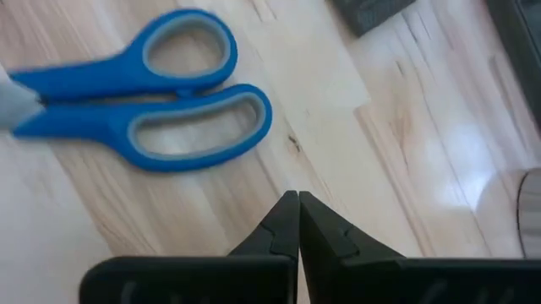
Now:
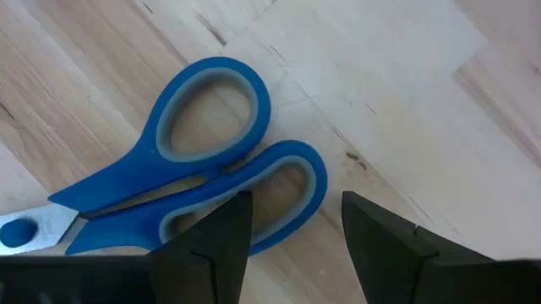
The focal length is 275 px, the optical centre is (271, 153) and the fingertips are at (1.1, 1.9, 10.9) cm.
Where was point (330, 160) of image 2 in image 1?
[277, 136]
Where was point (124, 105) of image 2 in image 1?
[124, 31]
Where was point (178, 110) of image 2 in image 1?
[166, 38]
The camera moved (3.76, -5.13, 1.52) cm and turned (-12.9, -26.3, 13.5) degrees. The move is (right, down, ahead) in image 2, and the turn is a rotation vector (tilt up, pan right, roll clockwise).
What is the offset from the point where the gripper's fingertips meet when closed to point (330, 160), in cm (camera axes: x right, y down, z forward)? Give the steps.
Match in image 1: (277, 136)
Lens distortion: small
Corrected for the turn = (277, 136) rotated by (12.9, 26.3, -13.5) degrees = (404, 47)
Parallax in y = 47 - 160 = -113 px
Pixels from centre = 47 - 153 = -106 px
Depth = (focal length * move down - pixels from centre * move ahead) / parallax = (275 * (-5.13) - (-106) * 1.52) / (-113) = (-1410.75 - (-161.12)) / (-113) = -1249.63 / (-113) = 11.1 cm
Right of the camera = (x - centre x) * depth / focal length = (330 - 271) * 11.1 / 275 = 2.4 cm
Down from the camera = (y - centre y) * depth / focal length = (160 - 153) * 11.1 / 275 = 0.3 cm
From the fingertips = (right, down, depth) - fingertips = (2.4, 0.3, 11.1) - (1.1, 1.9, 10.9) = (1.3, -1.6, 0.2) cm
Between the fingers? maybe
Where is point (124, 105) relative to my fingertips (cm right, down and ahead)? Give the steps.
Match in image 1: (124, 31)
Lens distortion: small
Corrected for the turn = (124, 31) rotated by (12.9, 26.3, -13.5) degrees = (224, -3)
Parallax in y = -3 - 105 = -108 px
Pixels from centre = -3 - 153 = -156 px
Depth = (focal length * move down - pixels from centre * move ahead) / parallax = (275 * (-5.13) - (-156) * 1.52) / (-108) = (-1410.75 - (-237.12)) / (-108) = -1173.63 / (-108) = 10.9 cm
Right of the camera = (x - centre x) * depth / focal length = (124 - 271) * 10.9 / 275 = -5.8 cm
Down from the camera = (y - centre y) * depth / focal length = (105 - 153) * 10.9 / 275 = -1.9 cm
From the fingertips = (right, down, depth) - fingertips = (-5.8, -1.9, 10.9) - (1.1, 1.9, 10.9) = (-6.9, -3.8, 0.0) cm
Between the fingers? no
